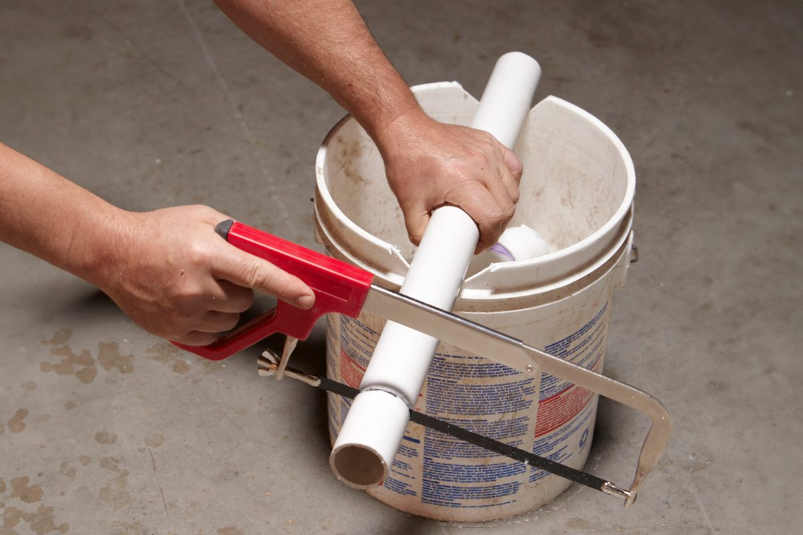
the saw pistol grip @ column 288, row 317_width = 0.09 m.
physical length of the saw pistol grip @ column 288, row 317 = 0.17 m.
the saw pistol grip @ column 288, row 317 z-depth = 1.24 m.
